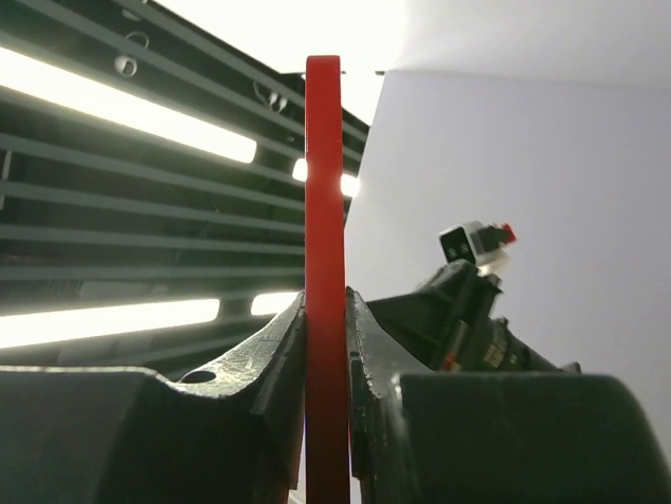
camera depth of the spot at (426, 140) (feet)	2.8
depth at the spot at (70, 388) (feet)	0.1
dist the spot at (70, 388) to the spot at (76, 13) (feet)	6.3
